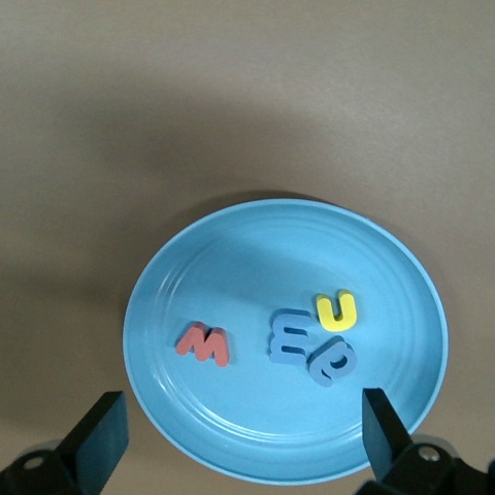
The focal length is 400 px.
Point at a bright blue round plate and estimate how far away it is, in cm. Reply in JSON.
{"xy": [252, 418], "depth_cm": 27.5}
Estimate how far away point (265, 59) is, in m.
0.22
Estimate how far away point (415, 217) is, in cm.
23.8
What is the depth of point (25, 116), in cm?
22.9
